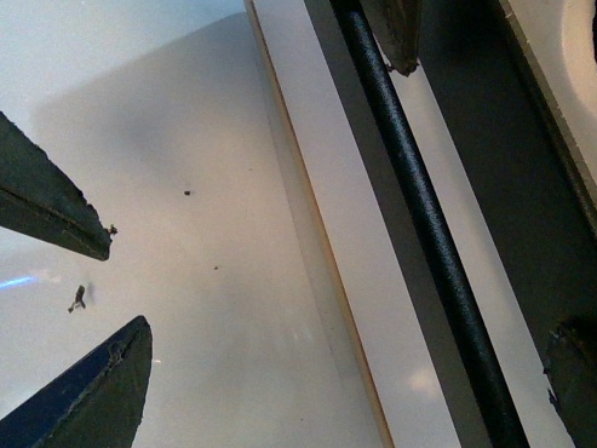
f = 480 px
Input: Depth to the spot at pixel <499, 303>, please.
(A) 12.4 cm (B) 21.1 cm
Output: A
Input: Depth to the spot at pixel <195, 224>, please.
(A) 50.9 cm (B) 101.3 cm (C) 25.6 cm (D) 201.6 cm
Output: C
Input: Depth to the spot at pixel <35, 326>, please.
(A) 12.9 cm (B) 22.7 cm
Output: B
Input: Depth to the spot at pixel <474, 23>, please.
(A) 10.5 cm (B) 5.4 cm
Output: A
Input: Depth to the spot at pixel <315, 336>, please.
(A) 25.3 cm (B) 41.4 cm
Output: A
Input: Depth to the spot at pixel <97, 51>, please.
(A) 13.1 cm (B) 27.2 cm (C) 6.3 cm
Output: B
